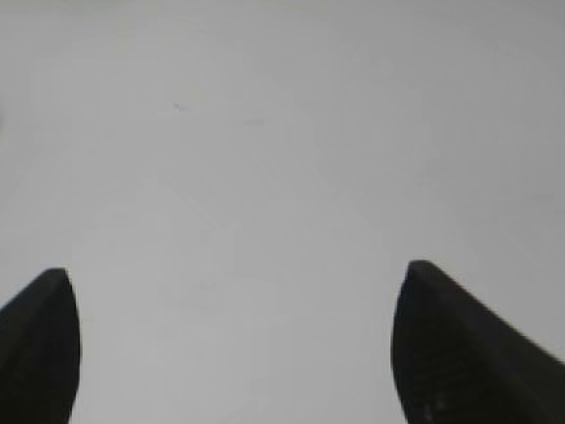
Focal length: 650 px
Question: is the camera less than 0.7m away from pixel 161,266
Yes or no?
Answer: yes

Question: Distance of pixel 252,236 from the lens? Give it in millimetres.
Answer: 406mm, roughly.

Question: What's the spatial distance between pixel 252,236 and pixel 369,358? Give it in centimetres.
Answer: Estimated: 10.2cm.

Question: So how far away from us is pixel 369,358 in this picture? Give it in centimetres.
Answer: Looks like 36.0cm.

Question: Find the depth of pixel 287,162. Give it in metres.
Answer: Depth: 0.442m.

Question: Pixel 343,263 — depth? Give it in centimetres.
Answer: 39.5cm or so.

